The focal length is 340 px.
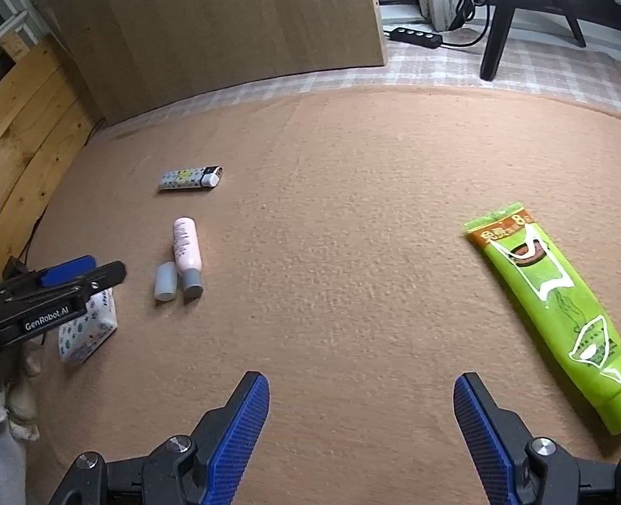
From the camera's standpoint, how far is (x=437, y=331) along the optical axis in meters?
0.176

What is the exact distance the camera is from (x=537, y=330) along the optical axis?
15.4 cm

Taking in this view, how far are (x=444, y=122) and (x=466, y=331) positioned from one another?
179 millimetres

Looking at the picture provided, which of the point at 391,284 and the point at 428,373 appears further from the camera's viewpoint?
the point at 391,284

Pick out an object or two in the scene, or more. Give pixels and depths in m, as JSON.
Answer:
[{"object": "power strip", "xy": [413, 36], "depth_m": 0.342}, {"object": "green tube", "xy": [556, 309], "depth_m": 0.144}, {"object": "pack", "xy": [86, 331], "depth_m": 0.253}]

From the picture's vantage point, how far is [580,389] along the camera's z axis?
0.121 meters

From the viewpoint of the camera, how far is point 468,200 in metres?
0.211

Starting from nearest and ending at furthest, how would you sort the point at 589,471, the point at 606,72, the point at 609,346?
the point at 589,471
the point at 609,346
the point at 606,72

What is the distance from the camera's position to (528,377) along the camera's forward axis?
0.144 metres

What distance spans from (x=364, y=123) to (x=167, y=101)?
0.372 m

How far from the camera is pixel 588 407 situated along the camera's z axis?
121mm

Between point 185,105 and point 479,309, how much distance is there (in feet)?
1.571

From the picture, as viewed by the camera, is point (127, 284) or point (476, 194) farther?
point (127, 284)

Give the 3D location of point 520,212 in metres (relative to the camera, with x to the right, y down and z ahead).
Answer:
(0.135, -0.030, 0.189)

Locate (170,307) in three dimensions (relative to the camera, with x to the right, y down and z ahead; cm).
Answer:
(-11.5, 4.1, 25.8)

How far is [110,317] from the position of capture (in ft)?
0.870

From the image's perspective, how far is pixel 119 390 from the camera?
0.783 feet

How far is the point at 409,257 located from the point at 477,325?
61mm
